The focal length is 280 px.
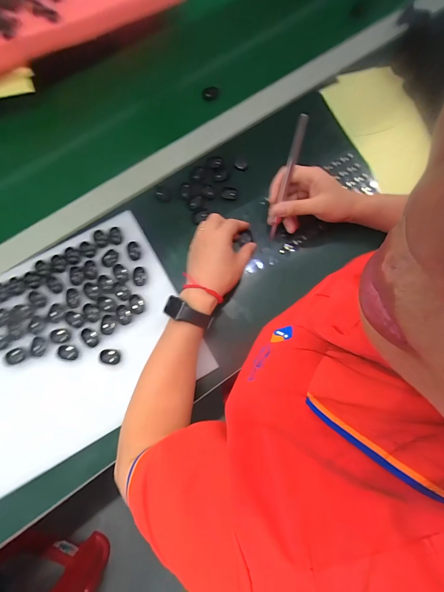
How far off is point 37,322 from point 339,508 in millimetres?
391

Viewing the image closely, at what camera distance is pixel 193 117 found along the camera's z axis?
2.772 feet

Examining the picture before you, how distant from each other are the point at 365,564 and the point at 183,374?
0.229m

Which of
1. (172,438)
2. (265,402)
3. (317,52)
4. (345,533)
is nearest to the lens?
(345,533)

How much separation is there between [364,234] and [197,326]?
0.282 meters

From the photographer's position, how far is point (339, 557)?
0.127 meters

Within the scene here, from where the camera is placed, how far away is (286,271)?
0.417 m

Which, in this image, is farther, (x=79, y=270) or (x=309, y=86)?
(x=309, y=86)

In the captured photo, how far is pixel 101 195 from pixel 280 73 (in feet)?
3.365

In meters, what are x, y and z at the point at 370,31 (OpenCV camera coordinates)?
(0.258, -0.460, 0.487)

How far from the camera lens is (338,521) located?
13.5 centimetres

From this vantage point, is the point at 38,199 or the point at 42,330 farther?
the point at 38,199

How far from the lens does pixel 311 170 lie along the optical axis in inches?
14.57

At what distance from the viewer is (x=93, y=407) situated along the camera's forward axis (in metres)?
0.356

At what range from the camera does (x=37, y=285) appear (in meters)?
0.382

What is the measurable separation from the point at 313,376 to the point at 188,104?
0.867m

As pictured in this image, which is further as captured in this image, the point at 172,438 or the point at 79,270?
the point at 79,270

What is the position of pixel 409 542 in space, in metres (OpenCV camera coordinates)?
(0.082, 0.108, 0.123)

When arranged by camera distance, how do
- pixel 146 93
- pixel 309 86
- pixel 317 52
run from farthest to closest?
pixel 317 52
pixel 146 93
pixel 309 86

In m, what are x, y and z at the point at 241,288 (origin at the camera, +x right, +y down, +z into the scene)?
(0.029, -0.011, 0.414)

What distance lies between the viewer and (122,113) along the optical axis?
0.698 m

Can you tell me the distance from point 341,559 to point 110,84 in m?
0.804

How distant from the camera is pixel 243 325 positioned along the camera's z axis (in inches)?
15.75
